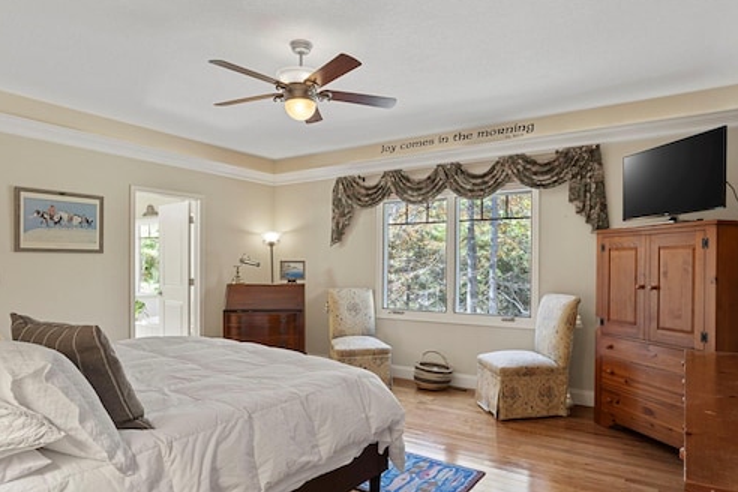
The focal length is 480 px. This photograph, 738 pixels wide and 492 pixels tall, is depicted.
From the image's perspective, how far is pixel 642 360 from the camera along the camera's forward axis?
339 cm

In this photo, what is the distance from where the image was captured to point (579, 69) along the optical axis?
3381 mm

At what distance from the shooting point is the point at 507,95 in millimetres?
3918

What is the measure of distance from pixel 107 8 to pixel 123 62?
74 cm

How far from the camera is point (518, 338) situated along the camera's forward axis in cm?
463

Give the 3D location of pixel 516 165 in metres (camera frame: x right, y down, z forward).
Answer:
(1.41, -0.76, 4.57)

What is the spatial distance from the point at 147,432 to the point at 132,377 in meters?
0.79

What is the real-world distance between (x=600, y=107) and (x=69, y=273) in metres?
4.95

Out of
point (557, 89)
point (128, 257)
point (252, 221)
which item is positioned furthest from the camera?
point (252, 221)

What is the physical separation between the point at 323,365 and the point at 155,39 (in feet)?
7.31

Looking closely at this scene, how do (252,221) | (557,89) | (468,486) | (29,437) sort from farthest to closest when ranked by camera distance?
(252,221) → (557,89) → (468,486) → (29,437)

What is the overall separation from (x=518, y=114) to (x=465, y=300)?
6.30 ft

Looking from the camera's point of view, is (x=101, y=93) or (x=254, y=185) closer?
(x=101, y=93)

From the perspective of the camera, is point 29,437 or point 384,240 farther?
point 384,240

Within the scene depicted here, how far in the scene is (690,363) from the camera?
1954 mm

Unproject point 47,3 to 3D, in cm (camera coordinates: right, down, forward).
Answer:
(-170, -128, 263)

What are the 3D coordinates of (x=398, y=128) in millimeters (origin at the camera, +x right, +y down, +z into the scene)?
(304, -1198, 4939)

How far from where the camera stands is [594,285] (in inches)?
167

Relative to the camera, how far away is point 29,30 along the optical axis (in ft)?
9.61

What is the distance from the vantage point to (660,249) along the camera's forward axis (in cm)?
333

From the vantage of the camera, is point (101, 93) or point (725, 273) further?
point (101, 93)

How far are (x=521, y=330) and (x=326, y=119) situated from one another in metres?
2.79

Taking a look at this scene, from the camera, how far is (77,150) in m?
4.48
